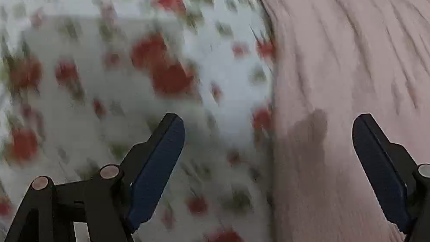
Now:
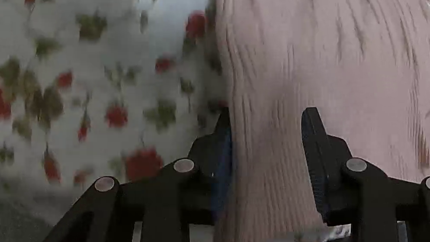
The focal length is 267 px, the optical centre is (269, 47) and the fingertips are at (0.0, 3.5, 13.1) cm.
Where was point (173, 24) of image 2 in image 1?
[239, 123]
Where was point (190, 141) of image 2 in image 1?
[264, 222]
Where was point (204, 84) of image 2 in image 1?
[271, 171]
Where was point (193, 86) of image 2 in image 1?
[262, 174]
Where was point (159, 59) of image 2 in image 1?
[230, 154]
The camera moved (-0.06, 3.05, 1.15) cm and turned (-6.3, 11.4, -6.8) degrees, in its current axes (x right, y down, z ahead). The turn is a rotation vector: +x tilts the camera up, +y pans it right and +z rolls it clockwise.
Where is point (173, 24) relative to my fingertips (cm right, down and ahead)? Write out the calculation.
Match in image 1: (239, 123)
Lens distortion: small
Without the rotation = (239, 123) rotated by (6.3, -11.4, 6.8) degrees = (177, 87)
Disparity in y = 87 − 24 = 63 px
Pixels from centre = 87 − 47 = 40 px
Depth = (focal length × move down − pixels from centre × move ahead) / disparity = (267 × 3.05 − 40 × 1.15) / 63 = (814.35 − 46) / 63 = 768.35 / 63 = 12.2 cm
Right of the camera ≈ -4.6 cm
Down from the camera ≈ -1.1 cm
From the fingertips = (right, down, depth) − fingertips = (-4.6, -1.1, 12.2) − (0.0, 3.5, 13.1) = (-4.6, -4.6, -0.9) cm
Between the fingers? no
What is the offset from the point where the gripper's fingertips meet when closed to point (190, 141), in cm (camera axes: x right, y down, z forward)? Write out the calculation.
Match in image 1: (264, 222)
Lens distortion: too large to triangulate
Estimated depth ≈ 11.3 cm
Right of the camera ≈ -3.6 cm
Down from the camera ≈ 4.3 cm
From the fingertips = (right, down, depth) − fingertips = (-3.6, 4.3, 11.3) − (0.0, 3.5, 13.1) = (-3.6, 0.8, -1.8) cm
Between the fingers? maybe
